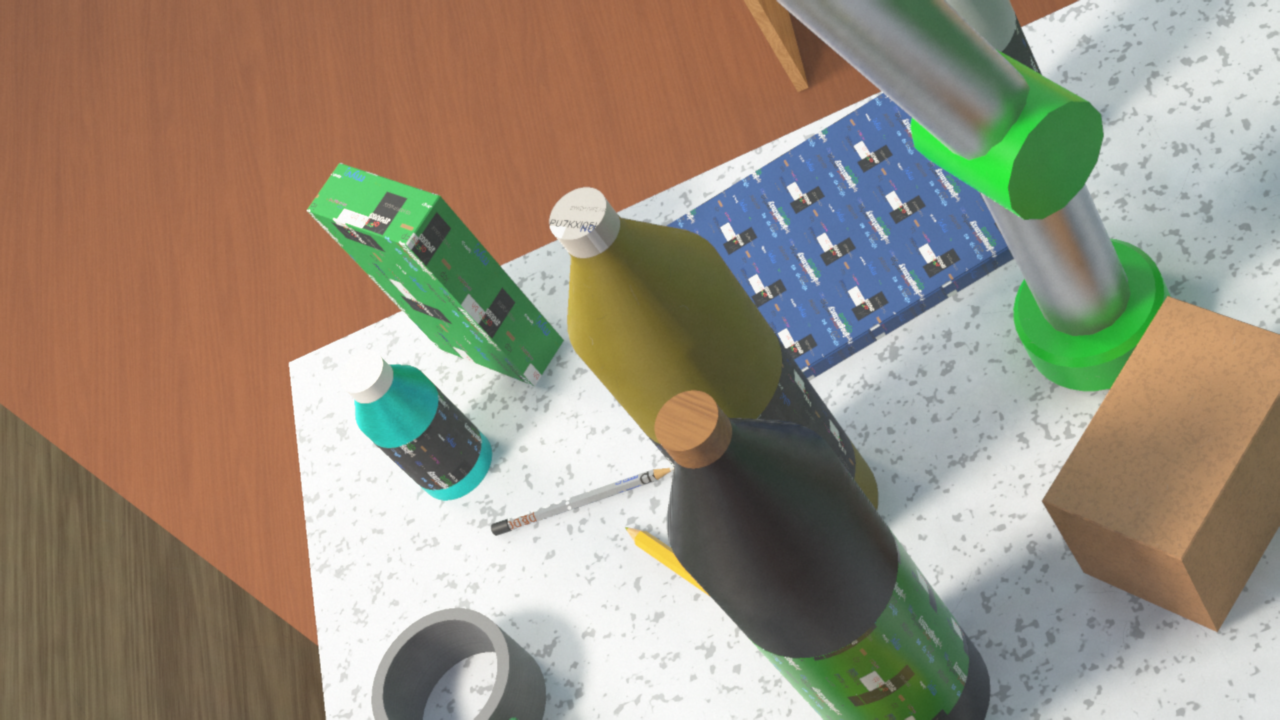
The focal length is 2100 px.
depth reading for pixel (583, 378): 54 inches
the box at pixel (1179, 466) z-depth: 41 inches
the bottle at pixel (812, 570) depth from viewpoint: 37 inches
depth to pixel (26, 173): 123 inches
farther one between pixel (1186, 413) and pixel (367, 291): pixel (367, 291)
